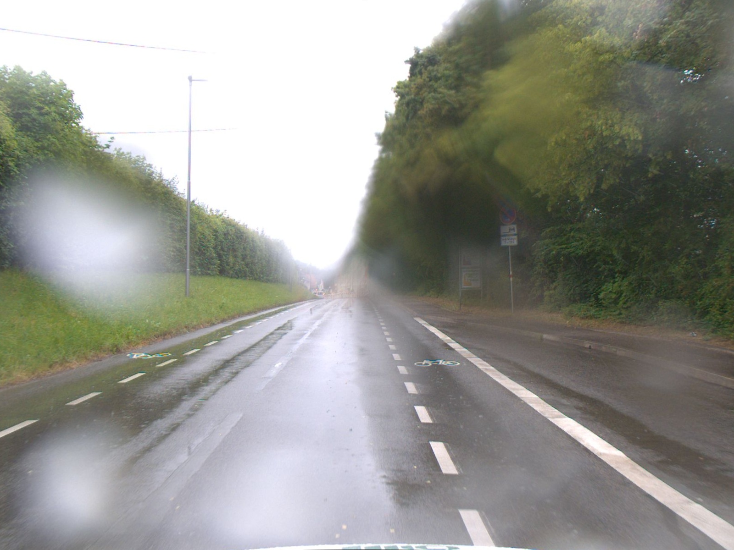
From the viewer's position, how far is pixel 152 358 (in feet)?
56.1

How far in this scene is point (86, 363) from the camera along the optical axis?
496 inches

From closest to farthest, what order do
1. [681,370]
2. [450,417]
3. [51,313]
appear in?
[450,417]
[681,370]
[51,313]

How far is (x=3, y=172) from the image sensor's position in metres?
14.8

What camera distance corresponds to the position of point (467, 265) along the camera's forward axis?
2897 centimetres

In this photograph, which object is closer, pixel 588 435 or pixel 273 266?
pixel 588 435

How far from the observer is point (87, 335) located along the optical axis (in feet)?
44.7

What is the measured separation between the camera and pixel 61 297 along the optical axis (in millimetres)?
15532

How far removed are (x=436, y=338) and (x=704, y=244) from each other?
6131mm

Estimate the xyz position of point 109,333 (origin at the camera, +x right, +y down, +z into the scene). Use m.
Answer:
(-5.14, 1.11, 14.77)

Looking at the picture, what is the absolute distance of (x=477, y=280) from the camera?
2902 cm

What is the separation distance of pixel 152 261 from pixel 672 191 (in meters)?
18.4

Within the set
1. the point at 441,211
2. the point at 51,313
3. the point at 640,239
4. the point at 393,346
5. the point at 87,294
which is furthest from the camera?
the point at 441,211

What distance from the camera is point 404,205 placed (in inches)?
1313

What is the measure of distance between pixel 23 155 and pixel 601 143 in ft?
39.4

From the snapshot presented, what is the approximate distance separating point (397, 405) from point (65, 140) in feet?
38.2

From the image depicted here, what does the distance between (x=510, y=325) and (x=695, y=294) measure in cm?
527

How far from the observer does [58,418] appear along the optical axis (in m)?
18.2

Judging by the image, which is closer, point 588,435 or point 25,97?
point 588,435

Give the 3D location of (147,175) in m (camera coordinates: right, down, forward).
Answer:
(-7.70, -3.31, 25.91)

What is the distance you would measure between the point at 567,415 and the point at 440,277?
123 ft

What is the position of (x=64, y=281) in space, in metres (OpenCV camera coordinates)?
(-6.99, 0.14, 17.09)

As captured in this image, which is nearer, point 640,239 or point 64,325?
point 64,325
